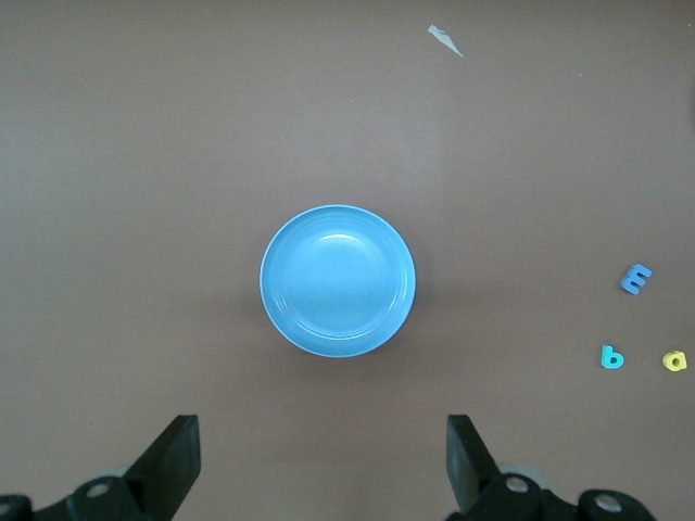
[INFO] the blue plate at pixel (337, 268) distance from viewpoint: 0.550 meters
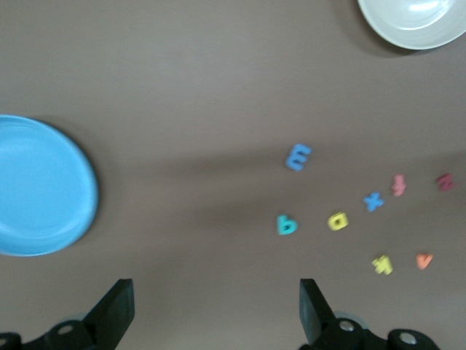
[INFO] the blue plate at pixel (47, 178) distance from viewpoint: 0.394 meters
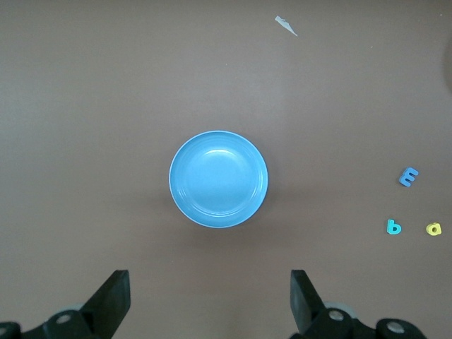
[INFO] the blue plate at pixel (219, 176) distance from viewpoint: 0.563 meters
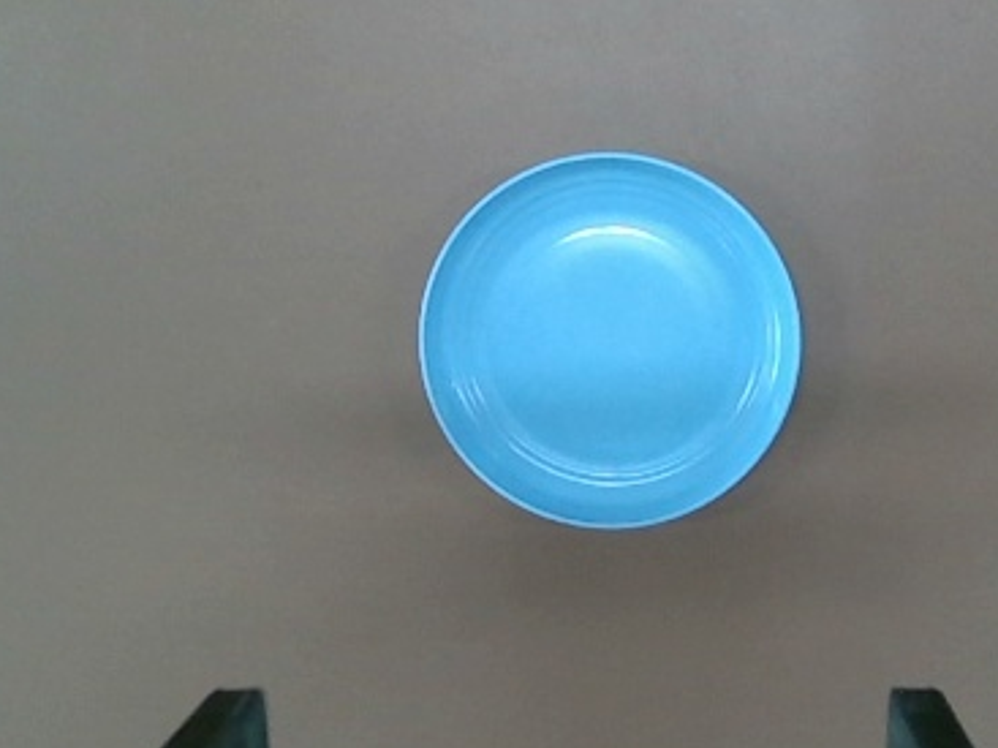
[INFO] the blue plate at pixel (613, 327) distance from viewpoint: 0.562 meters
